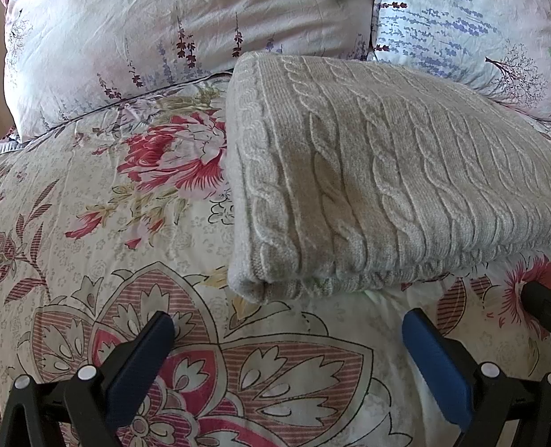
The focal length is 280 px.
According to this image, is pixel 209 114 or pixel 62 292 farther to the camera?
pixel 209 114

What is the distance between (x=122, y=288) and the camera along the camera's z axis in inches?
4.79

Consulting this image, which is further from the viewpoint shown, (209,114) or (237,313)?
(209,114)

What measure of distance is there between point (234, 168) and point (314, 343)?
79mm

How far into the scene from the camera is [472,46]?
226 mm

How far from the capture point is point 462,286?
0.373 ft

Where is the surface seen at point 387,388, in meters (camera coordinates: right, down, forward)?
(0.043, 0.063, 0.085)

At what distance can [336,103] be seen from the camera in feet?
0.391

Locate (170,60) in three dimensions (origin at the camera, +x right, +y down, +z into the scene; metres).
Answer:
(-0.114, -0.176, 0.242)

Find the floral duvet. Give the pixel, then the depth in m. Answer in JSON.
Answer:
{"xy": [68, 260], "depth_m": 0.136}

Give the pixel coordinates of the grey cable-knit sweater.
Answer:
[380, 171]

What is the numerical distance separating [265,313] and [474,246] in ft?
0.324

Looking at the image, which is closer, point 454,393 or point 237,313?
point 454,393

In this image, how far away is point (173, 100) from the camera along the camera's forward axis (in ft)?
0.837

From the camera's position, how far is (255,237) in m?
0.091

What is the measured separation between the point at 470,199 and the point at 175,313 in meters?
0.143

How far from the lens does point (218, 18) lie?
0.217 m

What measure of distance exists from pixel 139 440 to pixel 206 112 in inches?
9.72

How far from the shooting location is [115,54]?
0.697ft
